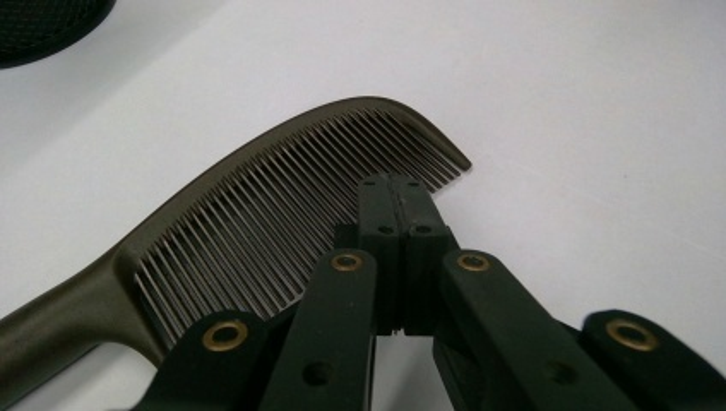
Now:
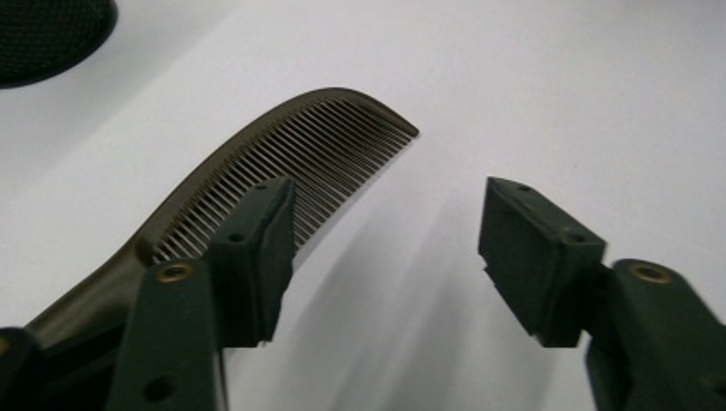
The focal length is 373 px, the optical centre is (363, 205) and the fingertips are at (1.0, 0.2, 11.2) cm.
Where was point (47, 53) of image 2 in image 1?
[35, 32]
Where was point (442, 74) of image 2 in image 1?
[470, 66]
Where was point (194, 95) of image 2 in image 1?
[192, 81]
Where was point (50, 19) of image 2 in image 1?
out of view
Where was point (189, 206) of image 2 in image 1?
[186, 217]
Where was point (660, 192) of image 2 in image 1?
out of view
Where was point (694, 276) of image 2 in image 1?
out of view
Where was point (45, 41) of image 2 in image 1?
[34, 19]
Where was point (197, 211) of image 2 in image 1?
[194, 225]
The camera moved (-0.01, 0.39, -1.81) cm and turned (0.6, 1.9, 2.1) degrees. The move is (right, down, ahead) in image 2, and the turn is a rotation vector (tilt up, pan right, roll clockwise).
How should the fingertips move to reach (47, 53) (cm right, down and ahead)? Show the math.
Same point in image 1: (35, 32)
Lens distortion: small
Corrected for the turn = (35, 32) rotated by (-0.6, -1.9, -2.1) degrees = (8, 44)
Disparity in x = 8 - 47 = -39 px
Pixels from centre = 8 - 363 = -355 px
Depth = (focal length * move right - pixels from centre * move ahead) / disparity = (373 * (-0.01) - (-355) * (-1.81)) / (-39) = (-3.73 - 642.55) / (-39) = -646.28 / (-39) = 16.6 cm
Right of the camera = (x - centre x) * depth / focal length = (47 - 363) * 16.6 / 373 = -14.1 cm
Down from the camera = (y - centre y) * depth / focal length = (53 - 205) * 16.6 / 373 = -6.8 cm
Offset = (right, down, depth) - fingertips = (-14.1, -6.8, 16.6) - (1.0, 0.2, 11.2) = (-15.1, -7.0, 5.4) cm
Would closing now pinch that exact spot? no
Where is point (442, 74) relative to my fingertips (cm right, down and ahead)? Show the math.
Same point in image 1: (470, 66)
Lens distortion: small
Corrected for the turn = (470, 66) rotated by (-0.6, -1.9, -2.1) degrees = (451, 68)
Disparity in x = 451 - 442 = 9 px, too small to triangulate
Estimated depth ~ 16.7 cm
Right of the camera = (x - centre x) * depth / focal length = (442 - 363) * 16.7 / 373 = 3.5 cm
Down from the camera = (y - centre y) * depth / focal length = (74 - 205) * 16.7 / 373 = -5.9 cm
Offset = (right, down, depth) - fingertips = (3.5, -5.9, 16.7) - (1.0, 0.2, 11.2) = (2.5, -6.1, 5.5) cm
Would closing now pinch that exact spot? no
